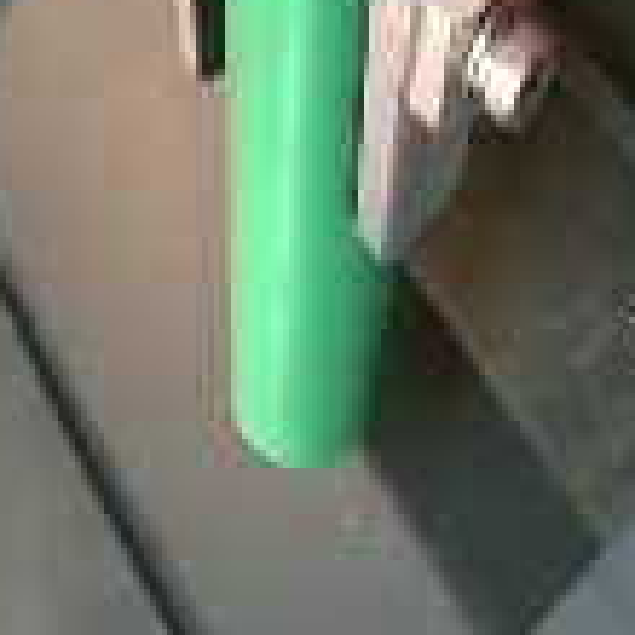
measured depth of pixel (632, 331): 24.7 cm
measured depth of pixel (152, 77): 34.0 cm
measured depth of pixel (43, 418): 37.2 cm
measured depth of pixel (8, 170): 39.0 cm
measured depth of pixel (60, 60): 36.6 cm
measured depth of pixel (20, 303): 39.2 cm
